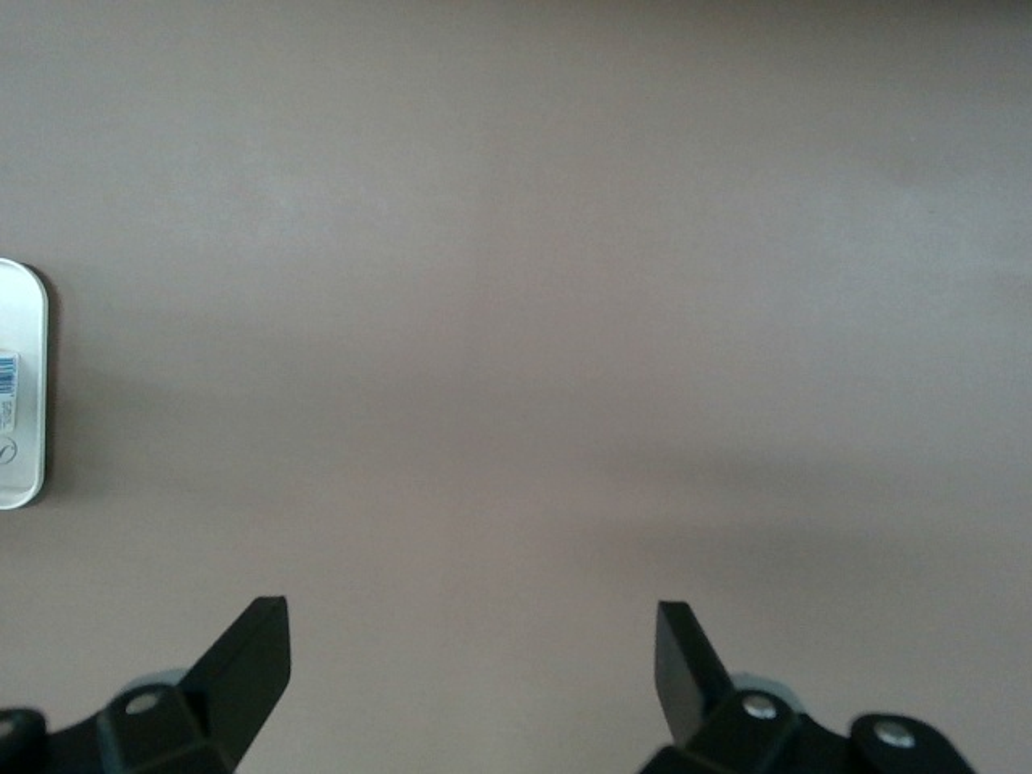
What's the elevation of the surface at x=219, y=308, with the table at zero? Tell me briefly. Measured up from the table, the surface at x=219, y=308 is at 0.0 in.
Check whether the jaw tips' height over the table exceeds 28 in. No.
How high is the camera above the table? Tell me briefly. The lens's height over the table is 21.4 in.
